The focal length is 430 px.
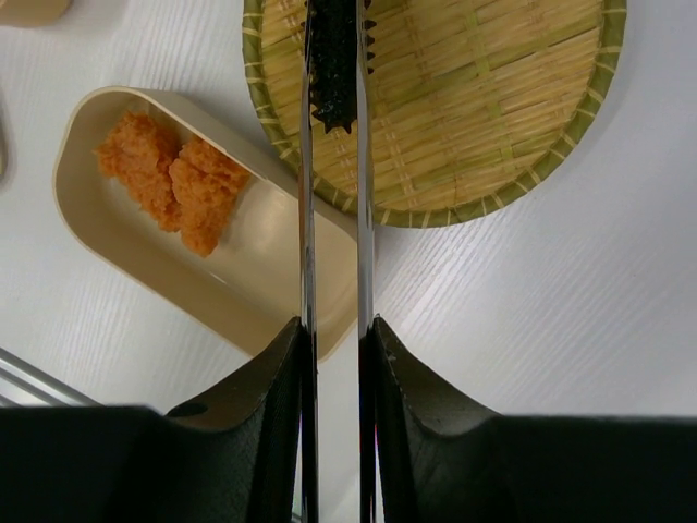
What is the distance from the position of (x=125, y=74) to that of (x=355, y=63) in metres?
0.183

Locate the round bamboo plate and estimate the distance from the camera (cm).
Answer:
(490,109), 21.6 cm

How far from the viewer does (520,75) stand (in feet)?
0.682

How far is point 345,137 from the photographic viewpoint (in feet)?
0.759

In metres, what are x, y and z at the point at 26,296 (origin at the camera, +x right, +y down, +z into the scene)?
(-0.249, 0.025, 0.326)

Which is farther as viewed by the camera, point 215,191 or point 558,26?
point 215,191

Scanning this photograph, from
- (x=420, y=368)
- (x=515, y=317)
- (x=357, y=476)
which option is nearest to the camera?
(x=420, y=368)

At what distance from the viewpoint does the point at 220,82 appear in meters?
0.244

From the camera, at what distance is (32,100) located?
267mm

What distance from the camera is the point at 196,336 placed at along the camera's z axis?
313 millimetres

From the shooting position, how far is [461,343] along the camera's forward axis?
279mm

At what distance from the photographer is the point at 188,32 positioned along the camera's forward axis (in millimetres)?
237

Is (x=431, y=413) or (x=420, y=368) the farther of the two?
(x=420, y=368)

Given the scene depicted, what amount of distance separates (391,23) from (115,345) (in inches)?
11.72

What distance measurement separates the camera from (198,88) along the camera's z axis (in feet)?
0.813

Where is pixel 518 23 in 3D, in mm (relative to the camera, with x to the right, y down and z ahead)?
(81, -115, 201)

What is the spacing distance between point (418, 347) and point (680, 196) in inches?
6.71

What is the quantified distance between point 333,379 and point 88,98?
0.227 metres
